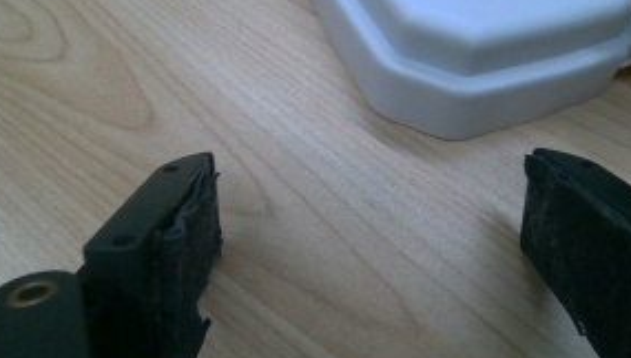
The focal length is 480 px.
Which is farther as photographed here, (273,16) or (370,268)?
(273,16)

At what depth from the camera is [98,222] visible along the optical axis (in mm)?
111

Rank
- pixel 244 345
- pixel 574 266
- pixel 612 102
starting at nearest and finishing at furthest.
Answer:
pixel 574 266 < pixel 244 345 < pixel 612 102

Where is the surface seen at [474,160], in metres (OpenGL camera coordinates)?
(0.040, 0.005, -0.118)

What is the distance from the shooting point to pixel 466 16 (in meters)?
0.10

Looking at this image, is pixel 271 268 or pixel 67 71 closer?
pixel 271 268

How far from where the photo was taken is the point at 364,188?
115 mm

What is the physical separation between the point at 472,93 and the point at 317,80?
0.04 metres

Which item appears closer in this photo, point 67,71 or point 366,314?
point 366,314

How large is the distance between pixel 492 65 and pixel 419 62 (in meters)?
0.02

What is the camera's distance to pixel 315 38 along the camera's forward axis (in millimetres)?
135

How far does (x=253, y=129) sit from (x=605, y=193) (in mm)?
79

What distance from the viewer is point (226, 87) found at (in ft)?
0.42

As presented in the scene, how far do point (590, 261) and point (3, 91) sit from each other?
0.461 ft

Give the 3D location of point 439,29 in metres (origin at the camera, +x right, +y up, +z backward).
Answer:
(0.026, 0.031, -0.098)

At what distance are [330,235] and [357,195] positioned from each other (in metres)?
0.01

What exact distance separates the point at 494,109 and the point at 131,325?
3.46 inches

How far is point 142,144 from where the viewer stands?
0.12 m

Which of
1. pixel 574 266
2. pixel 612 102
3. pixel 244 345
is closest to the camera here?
pixel 574 266

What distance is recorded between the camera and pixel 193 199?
0.257ft

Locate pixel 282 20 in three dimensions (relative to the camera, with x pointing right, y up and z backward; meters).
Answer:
(-0.010, 0.046, -0.138)

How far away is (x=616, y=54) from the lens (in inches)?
4.25

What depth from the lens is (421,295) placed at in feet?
0.34
